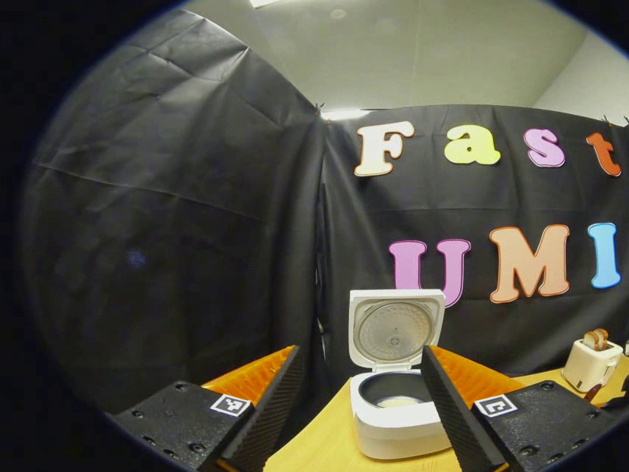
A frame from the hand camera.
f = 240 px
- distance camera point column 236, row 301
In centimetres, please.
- Approx. 57.2 centimetres
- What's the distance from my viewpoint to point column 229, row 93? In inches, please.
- Approx. 20.7 inches
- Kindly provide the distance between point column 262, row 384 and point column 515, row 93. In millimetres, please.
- Approx. 2714 millimetres
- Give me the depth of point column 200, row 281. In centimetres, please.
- Approx. 47.4 centimetres
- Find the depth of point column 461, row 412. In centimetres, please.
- Approx. 4.9 centimetres
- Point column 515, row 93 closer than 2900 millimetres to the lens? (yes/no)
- Yes
